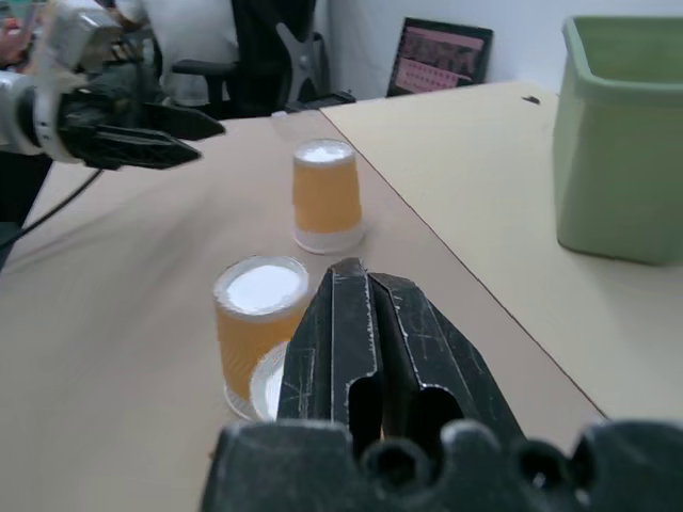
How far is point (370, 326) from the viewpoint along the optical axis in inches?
2.67

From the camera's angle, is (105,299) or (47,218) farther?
(47,218)

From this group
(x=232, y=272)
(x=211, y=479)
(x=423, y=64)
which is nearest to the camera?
(x=211, y=479)

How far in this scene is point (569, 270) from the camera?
1.187ft

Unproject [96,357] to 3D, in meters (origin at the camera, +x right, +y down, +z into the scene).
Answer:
(-0.171, 0.073, 0.299)

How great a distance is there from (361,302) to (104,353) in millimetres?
292

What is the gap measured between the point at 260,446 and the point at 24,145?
0.399 meters

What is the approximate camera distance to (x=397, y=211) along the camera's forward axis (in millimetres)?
456

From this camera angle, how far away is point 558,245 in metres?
0.393

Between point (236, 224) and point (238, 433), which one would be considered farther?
point (236, 224)

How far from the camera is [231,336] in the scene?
8.91 inches

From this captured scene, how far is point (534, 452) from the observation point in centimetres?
4.8

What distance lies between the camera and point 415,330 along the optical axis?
6.8cm

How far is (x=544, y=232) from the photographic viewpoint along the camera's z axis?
412 mm

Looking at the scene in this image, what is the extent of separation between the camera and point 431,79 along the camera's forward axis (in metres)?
1.055

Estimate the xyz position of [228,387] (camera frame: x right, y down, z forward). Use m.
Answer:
(-0.064, 0.080, 0.252)

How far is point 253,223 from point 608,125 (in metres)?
0.328

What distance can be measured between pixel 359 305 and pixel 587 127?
345 mm

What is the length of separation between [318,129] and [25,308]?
46.7 centimetres

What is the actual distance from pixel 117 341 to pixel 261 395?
20.0cm

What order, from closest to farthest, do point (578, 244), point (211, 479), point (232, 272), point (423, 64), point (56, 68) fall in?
1. point (211, 479)
2. point (232, 272)
3. point (56, 68)
4. point (578, 244)
5. point (423, 64)

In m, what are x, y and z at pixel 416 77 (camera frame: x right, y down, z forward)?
(0.217, -0.475, 1.116)
